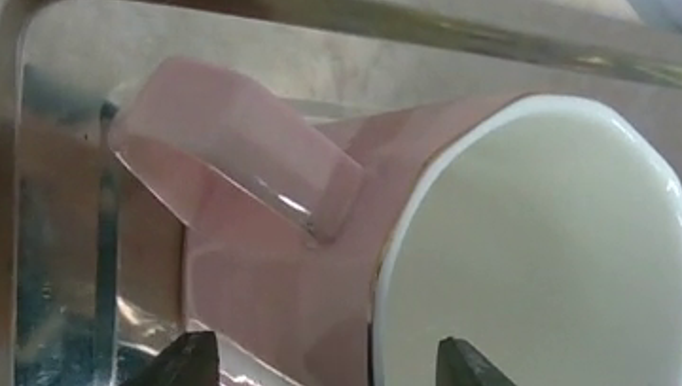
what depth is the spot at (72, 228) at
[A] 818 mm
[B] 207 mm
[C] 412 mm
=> B
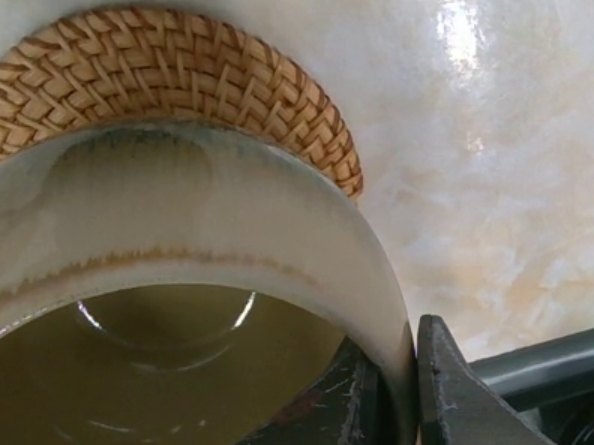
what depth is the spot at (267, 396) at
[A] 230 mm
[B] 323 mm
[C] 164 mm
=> C
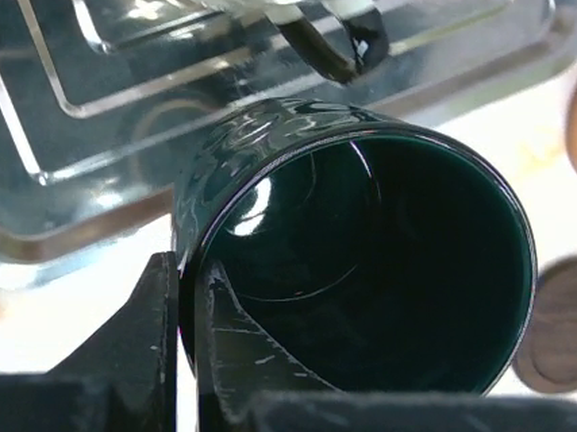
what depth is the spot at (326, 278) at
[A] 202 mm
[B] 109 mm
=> A
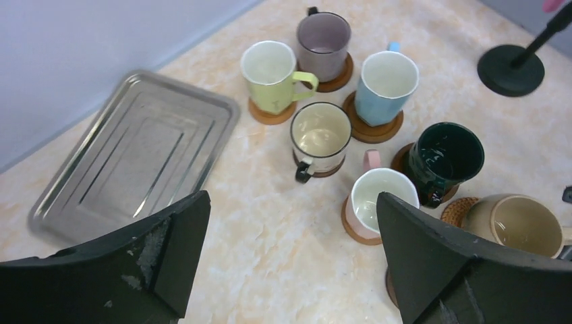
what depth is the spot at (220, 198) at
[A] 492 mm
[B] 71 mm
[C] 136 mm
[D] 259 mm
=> A
